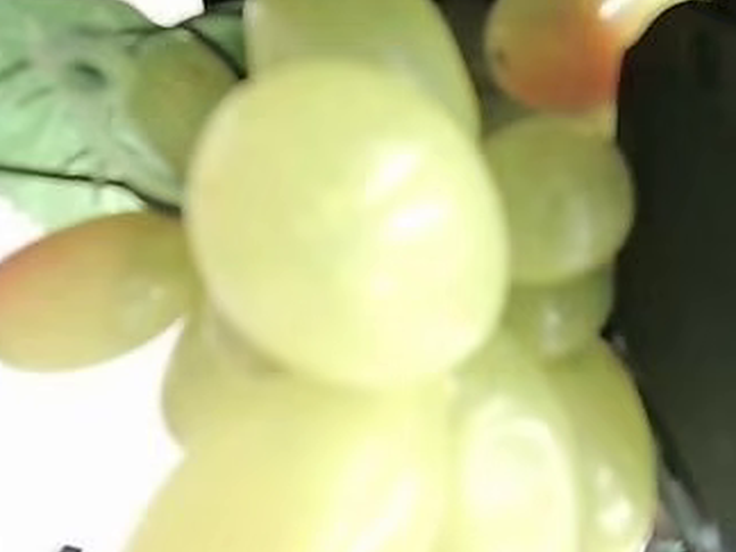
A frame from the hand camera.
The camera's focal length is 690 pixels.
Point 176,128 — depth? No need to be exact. ~72 mm.
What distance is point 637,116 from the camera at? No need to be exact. ~61 mm.
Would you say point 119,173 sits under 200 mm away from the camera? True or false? True.
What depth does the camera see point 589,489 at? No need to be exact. ~73 mm.
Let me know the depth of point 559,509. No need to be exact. ~67 mm.
